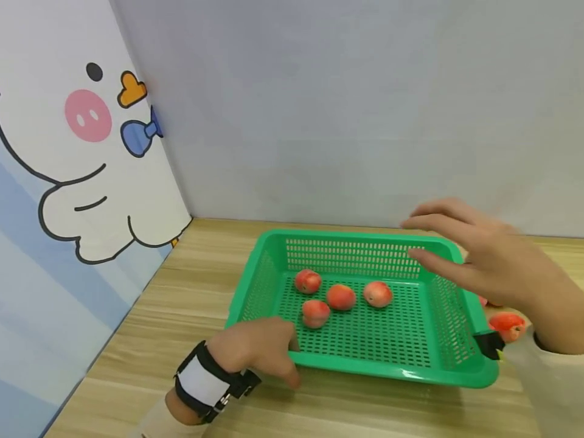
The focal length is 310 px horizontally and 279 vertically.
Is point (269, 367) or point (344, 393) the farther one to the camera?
point (344, 393)

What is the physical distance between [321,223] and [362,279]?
214 mm

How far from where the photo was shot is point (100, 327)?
0.53 meters

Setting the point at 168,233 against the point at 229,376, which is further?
the point at 168,233

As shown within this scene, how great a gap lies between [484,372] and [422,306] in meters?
0.18

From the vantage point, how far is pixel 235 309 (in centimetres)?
46.5

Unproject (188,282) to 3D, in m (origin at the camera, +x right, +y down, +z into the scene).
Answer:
(-0.211, 0.145, 0.629)

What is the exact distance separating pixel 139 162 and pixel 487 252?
0.59 meters

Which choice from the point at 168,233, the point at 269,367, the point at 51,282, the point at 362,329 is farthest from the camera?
the point at 168,233

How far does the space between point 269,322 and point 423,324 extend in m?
0.28

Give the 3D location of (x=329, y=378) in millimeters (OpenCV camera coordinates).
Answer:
(56, 266, 467)

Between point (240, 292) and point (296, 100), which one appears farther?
point (296, 100)

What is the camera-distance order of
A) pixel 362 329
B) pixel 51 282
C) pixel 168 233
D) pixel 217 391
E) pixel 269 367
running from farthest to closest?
1. pixel 168 233
2. pixel 362 329
3. pixel 51 282
4. pixel 269 367
5. pixel 217 391

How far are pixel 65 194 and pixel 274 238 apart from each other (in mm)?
336

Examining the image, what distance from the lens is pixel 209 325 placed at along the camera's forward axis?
0.56 meters

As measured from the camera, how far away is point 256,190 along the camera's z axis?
74.8 centimetres

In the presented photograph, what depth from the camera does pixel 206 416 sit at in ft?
1.18

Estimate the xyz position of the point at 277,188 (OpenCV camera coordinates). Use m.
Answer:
(-0.035, -0.081, 0.734)

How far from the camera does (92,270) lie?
0.51 meters

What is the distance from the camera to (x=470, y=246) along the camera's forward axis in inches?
11.03

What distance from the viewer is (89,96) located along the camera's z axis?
48.9cm

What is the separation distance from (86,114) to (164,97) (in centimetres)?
17.9

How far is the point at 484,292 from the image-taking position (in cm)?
27.4
